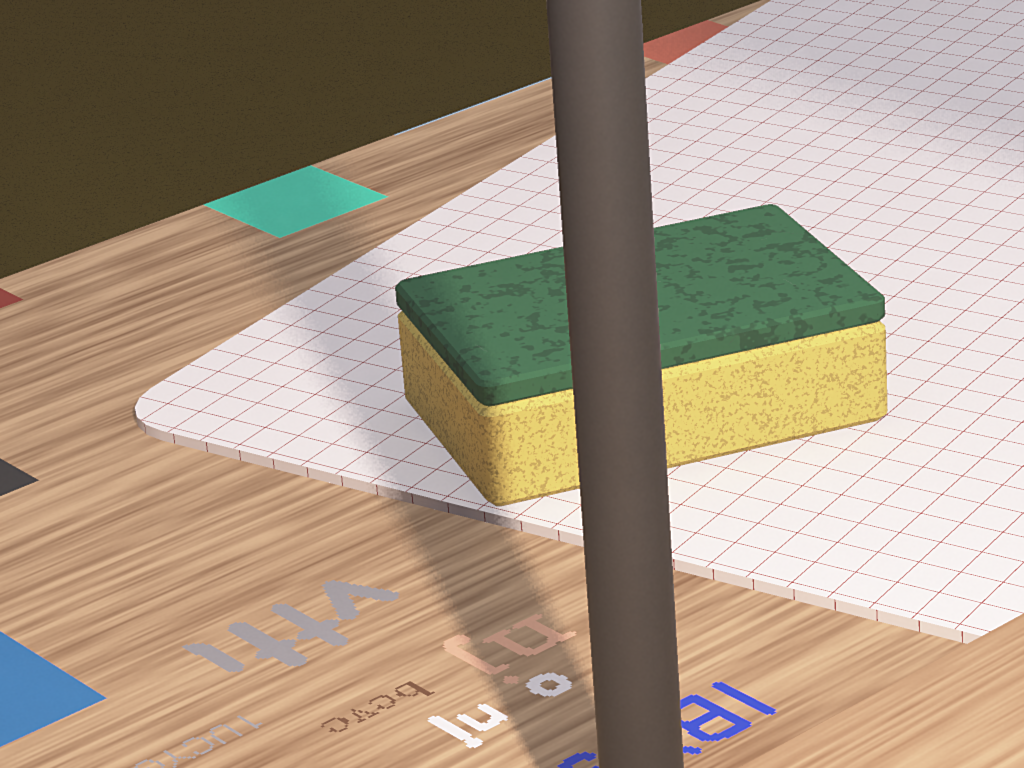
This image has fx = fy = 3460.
How much larger is the depth of pixel (935, 56) than that of pixel (757, 232), in millimeters?
180 millimeters
How far away does the sponge at (725, 345) sit from the point where this was shot, in millimeters?
739 millimeters
How long would a straight line from pixel (757, 232) to the sponge at (725, 345) be, in millimeters?
54 millimeters
